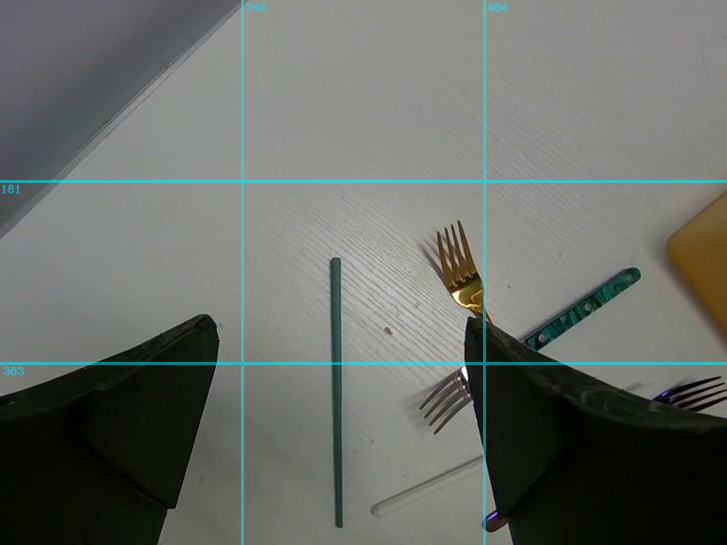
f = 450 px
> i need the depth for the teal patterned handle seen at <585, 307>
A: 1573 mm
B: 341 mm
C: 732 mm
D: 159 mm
B: 341 mm
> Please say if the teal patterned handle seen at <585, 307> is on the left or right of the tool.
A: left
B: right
B: right
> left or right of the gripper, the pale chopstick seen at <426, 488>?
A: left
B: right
B: right
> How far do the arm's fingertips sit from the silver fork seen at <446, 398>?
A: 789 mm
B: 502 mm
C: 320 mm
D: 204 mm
D: 204 mm
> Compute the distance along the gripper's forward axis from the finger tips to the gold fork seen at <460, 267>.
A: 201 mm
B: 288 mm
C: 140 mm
C: 140 mm
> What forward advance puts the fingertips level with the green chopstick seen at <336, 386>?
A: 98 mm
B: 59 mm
B: 59 mm
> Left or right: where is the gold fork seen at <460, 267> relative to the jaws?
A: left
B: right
B: right
